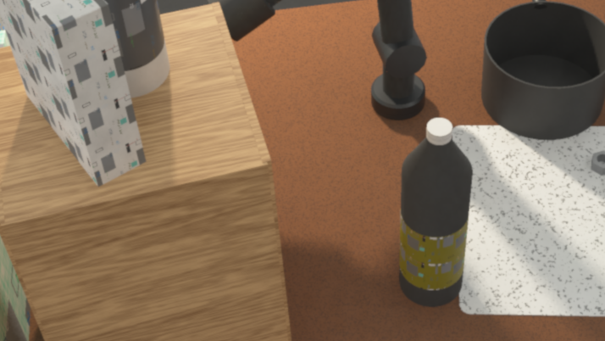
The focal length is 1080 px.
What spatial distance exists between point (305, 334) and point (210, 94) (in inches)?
16.70

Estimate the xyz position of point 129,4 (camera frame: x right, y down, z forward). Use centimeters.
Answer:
(-17.7, -16.9, 110.1)

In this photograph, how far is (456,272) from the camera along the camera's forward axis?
1.44 metres

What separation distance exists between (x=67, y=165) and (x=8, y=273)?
34.9 cm

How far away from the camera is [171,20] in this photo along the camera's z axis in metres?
1.27

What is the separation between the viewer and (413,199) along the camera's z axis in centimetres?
132.9

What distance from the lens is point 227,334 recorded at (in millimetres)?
1321

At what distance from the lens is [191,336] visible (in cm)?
130.3

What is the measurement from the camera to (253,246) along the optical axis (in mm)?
1208

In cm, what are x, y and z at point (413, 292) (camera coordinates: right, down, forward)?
(15.2, 16.5, 146.8)

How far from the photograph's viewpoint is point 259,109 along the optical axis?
175.1 centimetres

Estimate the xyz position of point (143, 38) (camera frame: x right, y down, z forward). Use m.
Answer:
(-0.168, -0.139, 1.141)

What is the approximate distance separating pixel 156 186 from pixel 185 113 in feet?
0.34

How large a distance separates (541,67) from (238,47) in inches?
20.13

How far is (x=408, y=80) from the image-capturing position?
167.9cm

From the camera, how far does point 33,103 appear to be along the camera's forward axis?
3.914ft

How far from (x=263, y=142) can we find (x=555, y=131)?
26.60 inches

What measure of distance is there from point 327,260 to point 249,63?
0.44 meters
